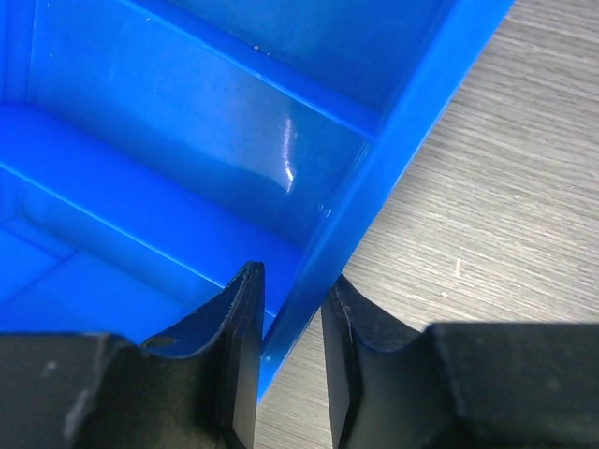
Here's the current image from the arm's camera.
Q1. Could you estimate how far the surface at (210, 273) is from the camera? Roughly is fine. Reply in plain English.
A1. Its depth is about 6 in.

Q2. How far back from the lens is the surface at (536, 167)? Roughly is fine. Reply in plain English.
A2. It's about 7 in away.

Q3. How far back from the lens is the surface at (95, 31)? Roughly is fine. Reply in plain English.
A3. It's 7 in away.

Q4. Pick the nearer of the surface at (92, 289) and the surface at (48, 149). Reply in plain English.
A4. The surface at (48, 149) is closer to the camera.

